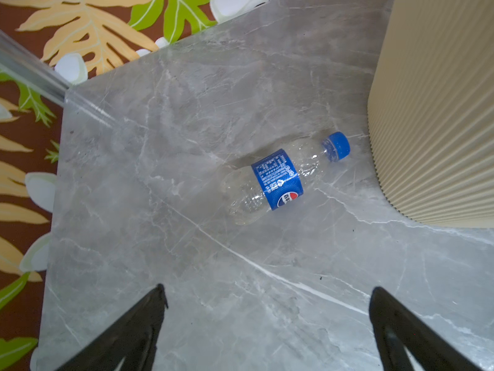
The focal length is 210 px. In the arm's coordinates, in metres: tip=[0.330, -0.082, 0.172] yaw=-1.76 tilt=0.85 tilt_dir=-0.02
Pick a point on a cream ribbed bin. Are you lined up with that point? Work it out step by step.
Cream ribbed bin: pixel (466, 99)
Going straight down, the gripper lands at: (290, 282)
Gap right in the image ≈ 0.105 m
Gap up in the image ≈ 0.087 m
Image right, in the arm's axes = (cos(yaw), sin(yaw)) = (cos(-1.76), sin(-1.76)) = (-0.188, -0.982)
Image up, in the arm's axes = (-sin(yaw), cos(yaw)) = (0.982, -0.188)
Move = gap right × image right + gap up × image up = 0.105 × (-0.188, -0.982) + 0.087 × (0.982, -0.188) = (0.066, -0.119) m
New position = tip + move = (0.330, -0.082) + (0.066, -0.119) = (0.396, -0.201) m
Distance to move = √(0.066² + (-0.119)²) = 0.136 m
Lined up (within 0.02 m)? 0.136 ≥ 0.02, so no
